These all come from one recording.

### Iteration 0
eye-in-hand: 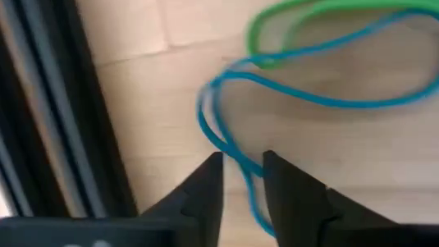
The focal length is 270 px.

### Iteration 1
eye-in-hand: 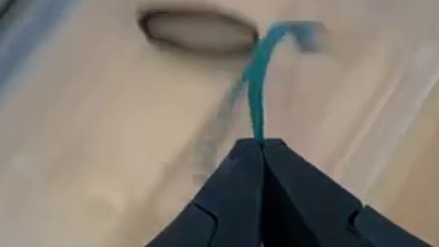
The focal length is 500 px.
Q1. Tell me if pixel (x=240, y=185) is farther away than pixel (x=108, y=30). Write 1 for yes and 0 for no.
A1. 0

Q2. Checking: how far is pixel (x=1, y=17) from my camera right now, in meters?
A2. 0.246 m

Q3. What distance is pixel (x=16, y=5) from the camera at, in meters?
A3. 0.247 m

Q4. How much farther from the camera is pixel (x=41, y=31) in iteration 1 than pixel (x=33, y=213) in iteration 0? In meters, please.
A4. 0.108 m

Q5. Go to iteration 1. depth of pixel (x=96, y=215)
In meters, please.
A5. 0.227 m

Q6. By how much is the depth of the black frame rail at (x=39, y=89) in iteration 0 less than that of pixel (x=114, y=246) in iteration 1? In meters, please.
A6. 0.116 m

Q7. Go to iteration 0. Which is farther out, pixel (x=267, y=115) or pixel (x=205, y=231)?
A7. Pixel (x=267, y=115)

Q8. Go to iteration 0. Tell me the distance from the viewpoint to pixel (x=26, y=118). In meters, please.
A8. 0.131 m

